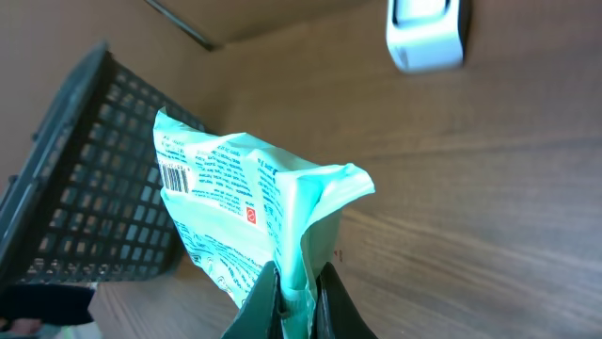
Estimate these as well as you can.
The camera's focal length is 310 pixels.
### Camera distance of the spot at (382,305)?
34.4 cm

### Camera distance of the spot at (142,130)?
55.5 cm

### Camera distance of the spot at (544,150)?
30.0 cm

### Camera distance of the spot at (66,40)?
76.8 cm

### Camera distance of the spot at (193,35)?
92.7 cm

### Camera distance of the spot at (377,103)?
45.4 cm

